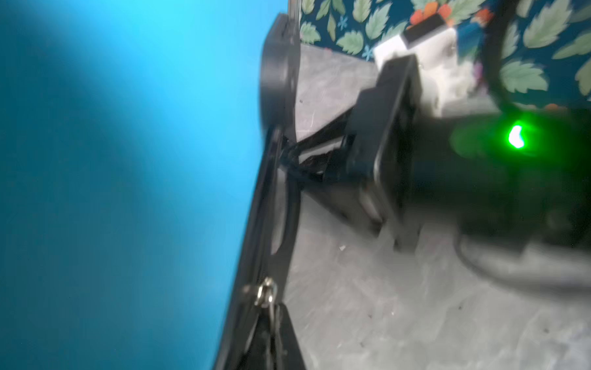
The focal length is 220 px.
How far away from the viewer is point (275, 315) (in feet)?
0.266

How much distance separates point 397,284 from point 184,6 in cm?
21.6

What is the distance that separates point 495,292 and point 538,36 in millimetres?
443

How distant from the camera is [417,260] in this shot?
0.209 metres

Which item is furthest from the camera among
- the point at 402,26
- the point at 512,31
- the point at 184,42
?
the point at 402,26

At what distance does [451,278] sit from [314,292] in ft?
0.397

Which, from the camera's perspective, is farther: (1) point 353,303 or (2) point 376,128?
(1) point 353,303

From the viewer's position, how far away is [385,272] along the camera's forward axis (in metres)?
0.199

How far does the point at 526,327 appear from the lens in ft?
0.585

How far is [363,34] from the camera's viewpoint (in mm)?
548

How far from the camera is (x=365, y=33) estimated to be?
54.4 cm

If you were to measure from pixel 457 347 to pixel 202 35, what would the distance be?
0.229m

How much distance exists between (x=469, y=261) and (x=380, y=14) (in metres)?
0.511

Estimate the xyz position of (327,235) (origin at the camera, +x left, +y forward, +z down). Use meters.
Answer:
(-0.031, 0.221, 0.047)

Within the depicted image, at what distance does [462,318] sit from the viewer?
0.179 meters

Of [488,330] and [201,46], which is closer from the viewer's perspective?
[201,46]

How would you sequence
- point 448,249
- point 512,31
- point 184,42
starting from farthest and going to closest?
point 512,31, point 448,249, point 184,42

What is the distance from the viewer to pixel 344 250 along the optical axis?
21.1 centimetres

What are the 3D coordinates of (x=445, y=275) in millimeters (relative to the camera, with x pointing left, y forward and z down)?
(-131, 201, 74)

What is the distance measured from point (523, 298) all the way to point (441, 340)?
8.6 centimetres

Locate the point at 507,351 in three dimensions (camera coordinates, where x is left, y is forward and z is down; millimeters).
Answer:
(-151, 166, 111)

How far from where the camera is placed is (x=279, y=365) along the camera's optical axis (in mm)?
61
